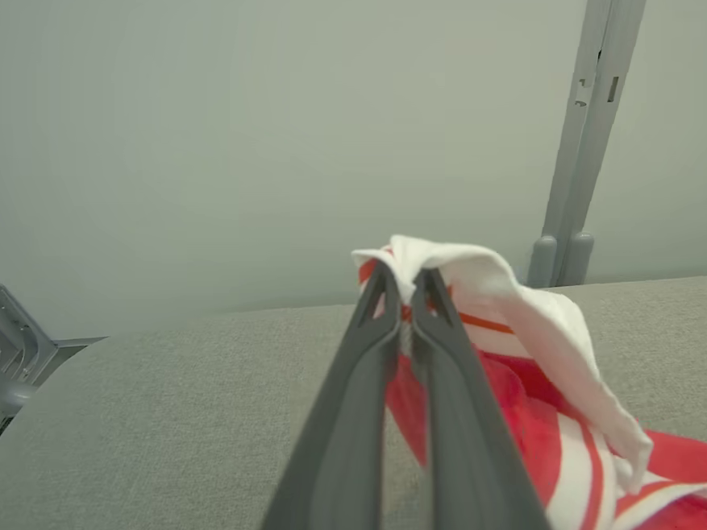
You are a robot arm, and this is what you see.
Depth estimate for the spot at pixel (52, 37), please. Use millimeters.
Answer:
490mm
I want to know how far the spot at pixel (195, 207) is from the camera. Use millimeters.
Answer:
639mm
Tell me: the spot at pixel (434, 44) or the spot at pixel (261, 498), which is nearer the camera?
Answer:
the spot at pixel (261, 498)
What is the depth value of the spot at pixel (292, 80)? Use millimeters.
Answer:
513mm
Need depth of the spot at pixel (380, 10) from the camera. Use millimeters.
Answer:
458mm
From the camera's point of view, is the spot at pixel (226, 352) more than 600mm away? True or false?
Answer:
false
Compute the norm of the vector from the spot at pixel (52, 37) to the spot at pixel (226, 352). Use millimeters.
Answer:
456mm
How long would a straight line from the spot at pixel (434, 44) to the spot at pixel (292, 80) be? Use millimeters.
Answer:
190mm
